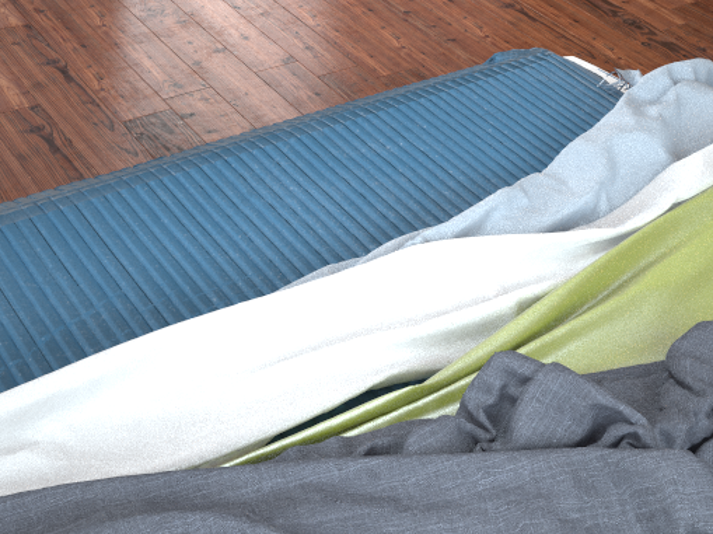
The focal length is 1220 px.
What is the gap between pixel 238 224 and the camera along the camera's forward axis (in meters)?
2.17

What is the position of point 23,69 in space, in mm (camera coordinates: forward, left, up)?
(3133, 852, 500)

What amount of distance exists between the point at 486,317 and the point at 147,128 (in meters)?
1.30

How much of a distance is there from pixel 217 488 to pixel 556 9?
243 cm

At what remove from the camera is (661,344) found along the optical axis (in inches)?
74.2

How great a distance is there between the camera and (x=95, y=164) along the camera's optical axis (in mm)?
2821

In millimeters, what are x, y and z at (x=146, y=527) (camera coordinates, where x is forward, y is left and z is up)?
(1473, 231, -278)

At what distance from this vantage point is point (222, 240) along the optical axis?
7.00 ft

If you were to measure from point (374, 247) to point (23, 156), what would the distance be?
106cm

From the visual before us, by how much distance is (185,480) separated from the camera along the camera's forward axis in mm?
1565

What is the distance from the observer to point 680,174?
7.35 ft

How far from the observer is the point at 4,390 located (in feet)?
6.02

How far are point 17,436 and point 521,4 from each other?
7.79 ft

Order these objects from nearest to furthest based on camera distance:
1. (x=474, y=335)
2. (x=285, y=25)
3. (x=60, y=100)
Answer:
1. (x=474, y=335)
2. (x=60, y=100)
3. (x=285, y=25)

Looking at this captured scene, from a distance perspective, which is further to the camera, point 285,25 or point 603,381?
point 285,25

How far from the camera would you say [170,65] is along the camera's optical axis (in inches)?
126

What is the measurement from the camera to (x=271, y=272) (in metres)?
2.07

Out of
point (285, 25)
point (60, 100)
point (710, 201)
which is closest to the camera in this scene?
point (710, 201)

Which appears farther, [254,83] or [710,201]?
[254,83]

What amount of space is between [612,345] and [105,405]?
73 cm

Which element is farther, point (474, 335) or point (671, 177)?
point (671, 177)

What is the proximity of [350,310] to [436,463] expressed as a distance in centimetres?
42

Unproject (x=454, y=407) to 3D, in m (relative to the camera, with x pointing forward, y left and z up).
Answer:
(1.78, -0.14, -0.19)
